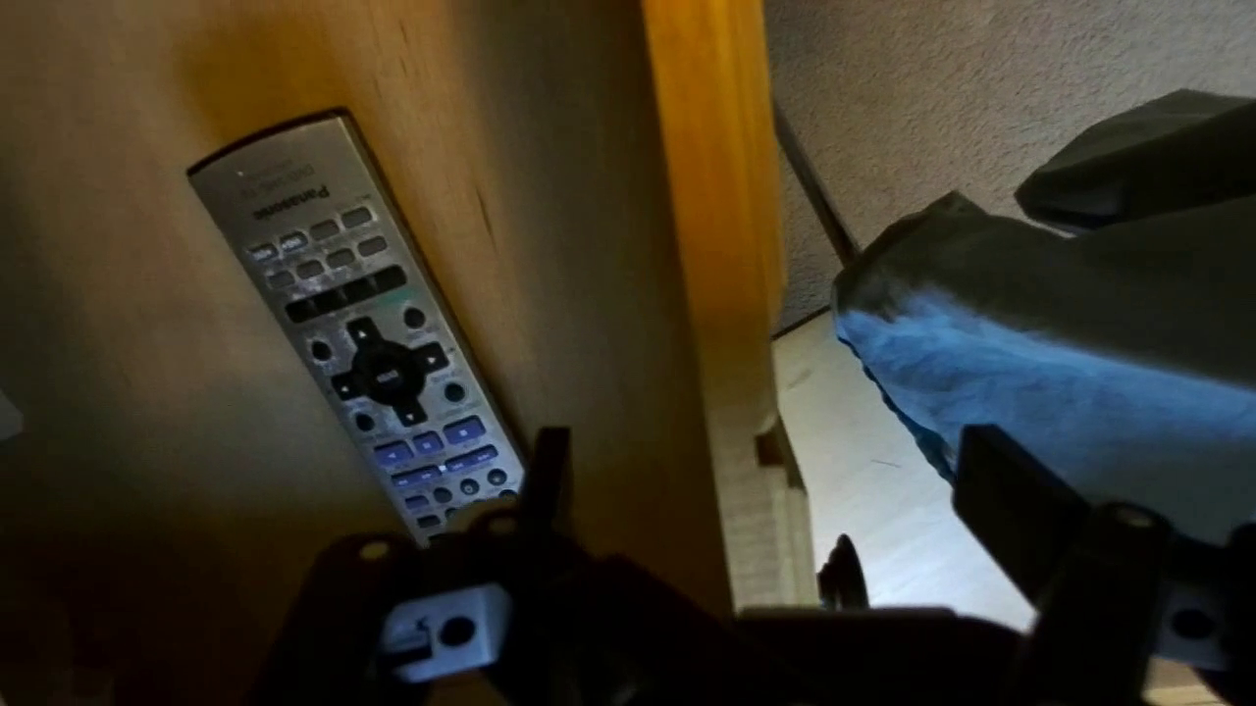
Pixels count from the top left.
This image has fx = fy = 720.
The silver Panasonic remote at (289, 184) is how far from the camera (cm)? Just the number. 20
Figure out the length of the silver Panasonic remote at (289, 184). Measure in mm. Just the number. 129
